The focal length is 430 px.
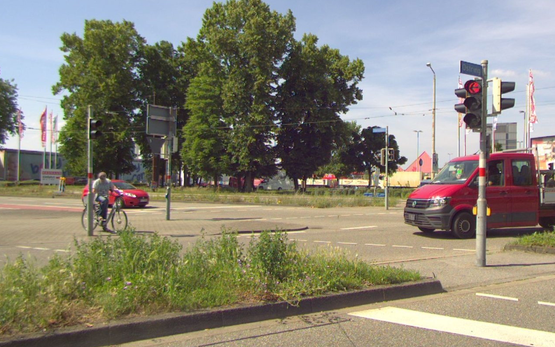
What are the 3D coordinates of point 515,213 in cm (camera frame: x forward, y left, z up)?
(1153, -662, -106)

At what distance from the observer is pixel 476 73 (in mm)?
7203

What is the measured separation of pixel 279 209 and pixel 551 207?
457 inches

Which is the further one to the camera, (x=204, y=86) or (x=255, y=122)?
(x=204, y=86)

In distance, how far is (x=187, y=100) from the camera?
53323 millimetres

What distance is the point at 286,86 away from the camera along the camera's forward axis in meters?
53.2

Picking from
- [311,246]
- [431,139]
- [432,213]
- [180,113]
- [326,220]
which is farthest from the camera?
[180,113]

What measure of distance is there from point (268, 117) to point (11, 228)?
40.6 meters

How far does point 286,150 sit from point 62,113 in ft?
122

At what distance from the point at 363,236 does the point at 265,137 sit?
125 feet

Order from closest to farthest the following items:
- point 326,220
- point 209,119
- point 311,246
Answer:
point 311,246 → point 326,220 → point 209,119

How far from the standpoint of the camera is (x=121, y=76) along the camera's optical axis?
59.5m

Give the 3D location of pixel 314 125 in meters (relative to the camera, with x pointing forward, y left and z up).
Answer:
(49.18, -4.29, 5.24)

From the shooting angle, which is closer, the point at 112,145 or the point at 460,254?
the point at 460,254

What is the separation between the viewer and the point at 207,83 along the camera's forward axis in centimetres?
5167

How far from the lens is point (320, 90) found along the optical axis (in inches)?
1973

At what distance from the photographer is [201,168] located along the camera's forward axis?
49.3 meters

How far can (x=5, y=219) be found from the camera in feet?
51.9

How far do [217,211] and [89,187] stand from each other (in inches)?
296

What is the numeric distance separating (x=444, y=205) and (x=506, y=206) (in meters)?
1.84

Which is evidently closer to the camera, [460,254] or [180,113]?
[460,254]

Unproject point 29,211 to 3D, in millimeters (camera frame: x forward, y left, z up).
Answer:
(19374, 10616, -1571)

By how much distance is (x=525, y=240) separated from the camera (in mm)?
8758
